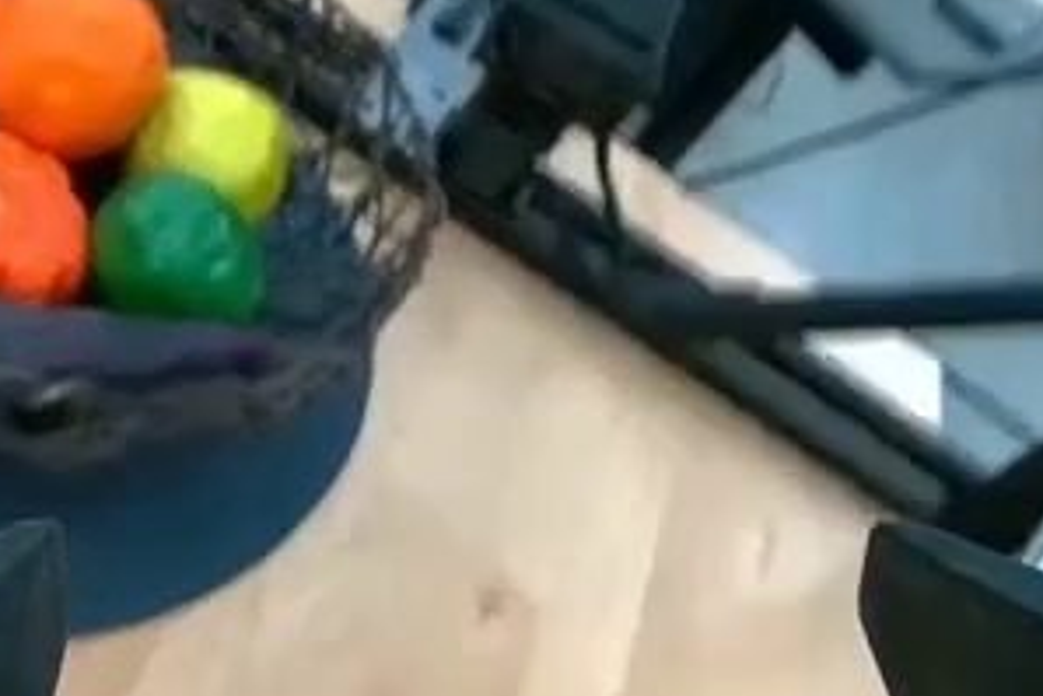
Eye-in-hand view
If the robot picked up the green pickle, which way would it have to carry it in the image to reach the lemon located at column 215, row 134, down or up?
up

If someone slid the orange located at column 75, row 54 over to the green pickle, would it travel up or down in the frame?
down

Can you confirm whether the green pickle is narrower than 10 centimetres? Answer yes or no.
yes

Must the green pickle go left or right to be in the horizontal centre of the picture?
right

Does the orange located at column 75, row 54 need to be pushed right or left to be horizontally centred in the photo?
right

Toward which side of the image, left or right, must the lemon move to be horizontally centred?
right

